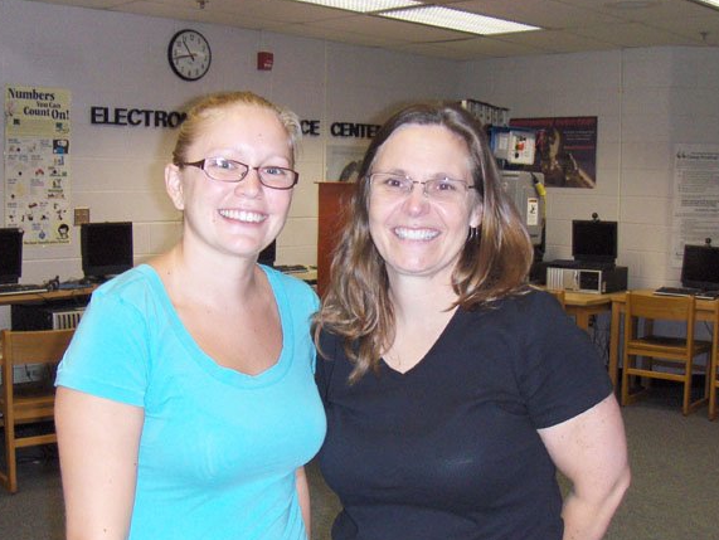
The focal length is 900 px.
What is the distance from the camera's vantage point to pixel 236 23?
665cm

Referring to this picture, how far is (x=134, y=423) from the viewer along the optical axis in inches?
52.6

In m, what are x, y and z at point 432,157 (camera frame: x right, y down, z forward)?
(0.13, -0.20, 1.64)

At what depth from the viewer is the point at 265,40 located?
7.06 m

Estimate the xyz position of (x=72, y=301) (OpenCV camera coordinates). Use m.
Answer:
(-1.80, 0.20, 5.65)

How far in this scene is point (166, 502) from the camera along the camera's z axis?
1.41m

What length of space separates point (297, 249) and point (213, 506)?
6.05m

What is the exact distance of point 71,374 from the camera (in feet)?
4.29

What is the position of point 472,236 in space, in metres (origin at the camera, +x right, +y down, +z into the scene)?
(0.22, -0.07, 1.72)

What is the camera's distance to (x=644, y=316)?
6.59 meters

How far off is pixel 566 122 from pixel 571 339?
6724mm

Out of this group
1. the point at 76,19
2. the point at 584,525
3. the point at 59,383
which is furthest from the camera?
the point at 76,19

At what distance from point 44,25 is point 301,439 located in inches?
201

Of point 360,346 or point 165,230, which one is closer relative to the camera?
point 360,346

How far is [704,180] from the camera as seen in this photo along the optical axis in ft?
23.9

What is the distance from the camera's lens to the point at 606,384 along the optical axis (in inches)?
60.2

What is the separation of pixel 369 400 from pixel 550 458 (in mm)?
333

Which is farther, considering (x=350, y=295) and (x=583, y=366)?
(x=350, y=295)

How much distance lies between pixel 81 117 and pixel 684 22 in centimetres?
413

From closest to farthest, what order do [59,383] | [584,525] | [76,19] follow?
[59,383]
[584,525]
[76,19]

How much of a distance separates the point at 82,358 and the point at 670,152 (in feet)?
22.3

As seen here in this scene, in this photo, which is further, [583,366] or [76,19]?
[76,19]

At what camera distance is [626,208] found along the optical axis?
300 inches
